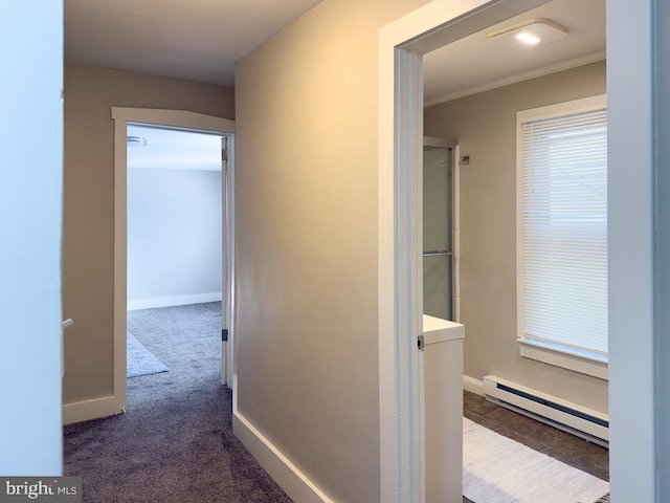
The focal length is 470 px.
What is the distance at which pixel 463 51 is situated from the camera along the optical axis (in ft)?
9.14

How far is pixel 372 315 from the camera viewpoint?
5.88 ft

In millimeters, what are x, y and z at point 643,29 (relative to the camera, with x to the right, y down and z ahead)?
(634, -455, 962)

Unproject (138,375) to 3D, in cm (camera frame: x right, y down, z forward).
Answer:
(-173, 109, 413)

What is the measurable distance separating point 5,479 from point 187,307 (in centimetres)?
764

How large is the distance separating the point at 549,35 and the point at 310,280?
1790 mm

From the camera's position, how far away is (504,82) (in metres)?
3.38

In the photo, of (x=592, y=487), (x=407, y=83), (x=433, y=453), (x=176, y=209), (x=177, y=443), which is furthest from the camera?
(x=176, y=209)

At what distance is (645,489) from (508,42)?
238 centimetres

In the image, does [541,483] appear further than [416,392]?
Yes

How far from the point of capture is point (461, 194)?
12.5ft

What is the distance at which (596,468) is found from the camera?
2.58m

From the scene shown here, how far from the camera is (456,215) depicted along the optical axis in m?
3.83

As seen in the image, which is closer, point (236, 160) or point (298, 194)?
point (298, 194)

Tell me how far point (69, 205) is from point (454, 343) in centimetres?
261

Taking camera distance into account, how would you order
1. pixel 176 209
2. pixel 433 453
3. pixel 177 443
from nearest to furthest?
pixel 433 453 < pixel 177 443 < pixel 176 209

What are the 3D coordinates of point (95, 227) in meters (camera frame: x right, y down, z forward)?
(-1.62, -0.16, 3.18)

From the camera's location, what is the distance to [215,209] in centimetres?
823

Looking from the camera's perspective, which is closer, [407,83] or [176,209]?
[407,83]

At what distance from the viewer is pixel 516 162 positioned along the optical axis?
11.0 feet

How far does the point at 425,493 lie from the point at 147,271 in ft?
22.1

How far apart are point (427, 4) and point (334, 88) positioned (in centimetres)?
58

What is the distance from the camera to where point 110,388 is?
328cm
